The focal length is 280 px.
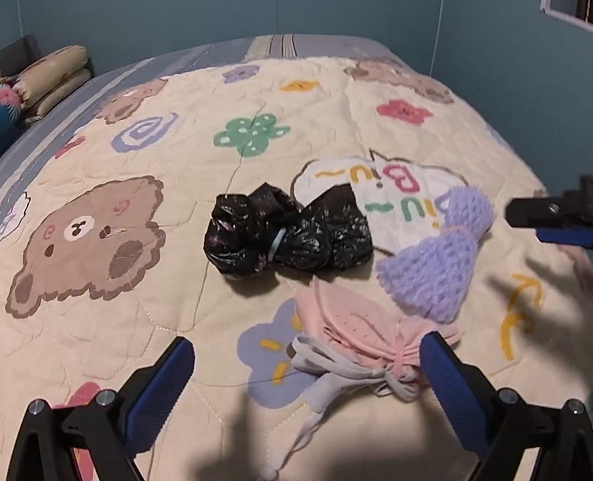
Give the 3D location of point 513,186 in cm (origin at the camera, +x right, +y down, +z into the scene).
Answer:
(25.7, -6.9, 25.9)

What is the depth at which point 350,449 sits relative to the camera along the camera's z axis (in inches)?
4.87

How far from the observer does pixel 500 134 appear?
2.604 feet

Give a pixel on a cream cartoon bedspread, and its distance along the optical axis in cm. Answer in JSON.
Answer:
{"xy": [132, 323], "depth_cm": 18.3}

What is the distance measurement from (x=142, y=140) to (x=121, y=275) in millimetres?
248

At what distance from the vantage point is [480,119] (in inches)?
15.20

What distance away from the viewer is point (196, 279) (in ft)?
0.688

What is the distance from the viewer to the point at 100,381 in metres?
0.150

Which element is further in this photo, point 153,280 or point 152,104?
point 152,104

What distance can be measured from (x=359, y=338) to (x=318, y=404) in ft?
0.148

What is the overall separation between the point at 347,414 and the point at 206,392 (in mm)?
87

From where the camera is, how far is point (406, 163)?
0.291 m

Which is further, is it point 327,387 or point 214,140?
point 214,140

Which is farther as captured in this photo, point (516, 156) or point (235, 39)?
point (235, 39)

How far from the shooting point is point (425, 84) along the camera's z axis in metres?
0.456

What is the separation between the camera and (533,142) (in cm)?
61.4

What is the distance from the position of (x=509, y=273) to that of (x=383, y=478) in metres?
0.189

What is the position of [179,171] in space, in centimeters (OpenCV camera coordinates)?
(-13.5, -8.1, 30.2)

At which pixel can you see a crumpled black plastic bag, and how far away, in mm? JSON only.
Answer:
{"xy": [284, 231], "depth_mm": 204}
